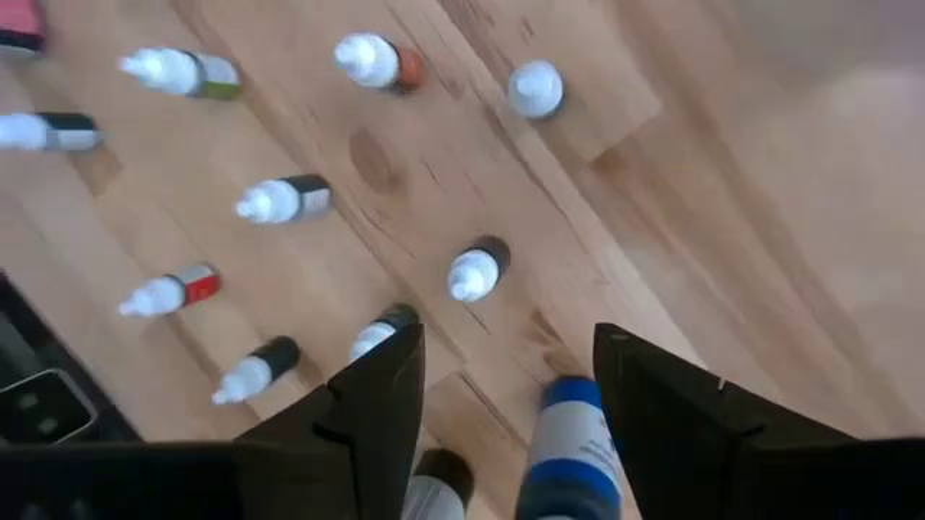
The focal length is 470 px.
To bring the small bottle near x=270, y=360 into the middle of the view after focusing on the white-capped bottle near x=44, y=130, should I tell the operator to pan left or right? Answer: right
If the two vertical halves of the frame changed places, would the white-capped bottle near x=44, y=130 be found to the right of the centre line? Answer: yes
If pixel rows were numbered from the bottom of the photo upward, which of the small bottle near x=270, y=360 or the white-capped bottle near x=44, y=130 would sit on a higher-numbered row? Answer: the white-capped bottle
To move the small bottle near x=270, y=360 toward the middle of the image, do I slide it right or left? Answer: right
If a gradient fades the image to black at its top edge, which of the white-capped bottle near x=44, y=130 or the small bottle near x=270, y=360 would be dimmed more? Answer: the white-capped bottle
